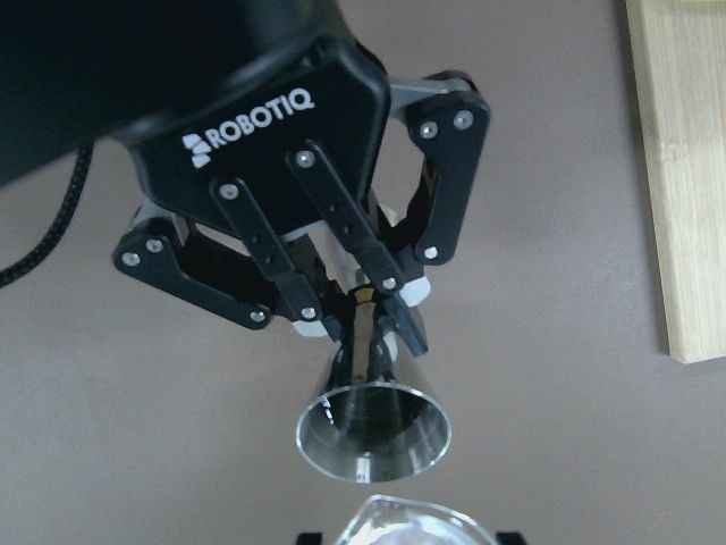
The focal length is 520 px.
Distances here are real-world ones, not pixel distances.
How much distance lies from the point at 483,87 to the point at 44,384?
0.366m

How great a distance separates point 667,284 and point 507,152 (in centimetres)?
13.8

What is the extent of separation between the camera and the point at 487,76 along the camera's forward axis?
13.17 inches

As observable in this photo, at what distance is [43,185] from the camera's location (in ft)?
1.147

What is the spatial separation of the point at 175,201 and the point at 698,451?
0.403m

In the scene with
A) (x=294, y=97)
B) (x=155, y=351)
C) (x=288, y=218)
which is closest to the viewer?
(x=294, y=97)

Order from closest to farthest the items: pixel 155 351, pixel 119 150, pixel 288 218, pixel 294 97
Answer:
1. pixel 294 97
2. pixel 288 218
3. pixel 119 150
4. pixel 155 351

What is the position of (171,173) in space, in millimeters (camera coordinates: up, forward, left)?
(28, 152, 56)

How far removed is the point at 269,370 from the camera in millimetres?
372

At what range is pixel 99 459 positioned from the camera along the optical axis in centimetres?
38.5

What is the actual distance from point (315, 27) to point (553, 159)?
25.5 centimetres

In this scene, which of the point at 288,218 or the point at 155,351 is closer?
the point at 288,218

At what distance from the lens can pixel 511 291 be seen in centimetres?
36.0

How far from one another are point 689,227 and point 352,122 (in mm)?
282

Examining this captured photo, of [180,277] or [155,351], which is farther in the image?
[155,351]

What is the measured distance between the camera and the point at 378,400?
17.0cm

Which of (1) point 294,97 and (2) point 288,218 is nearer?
(1) point 294,97

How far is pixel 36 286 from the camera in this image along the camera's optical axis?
362 millimetres

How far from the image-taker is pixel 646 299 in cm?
36.0

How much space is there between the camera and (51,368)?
0.373 meters

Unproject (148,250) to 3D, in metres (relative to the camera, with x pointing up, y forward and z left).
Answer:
(0.007, 0.168, 0.069)

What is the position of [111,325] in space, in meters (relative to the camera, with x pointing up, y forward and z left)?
(-0.038, 0.367, 0.177)

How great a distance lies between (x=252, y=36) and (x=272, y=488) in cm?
35.9
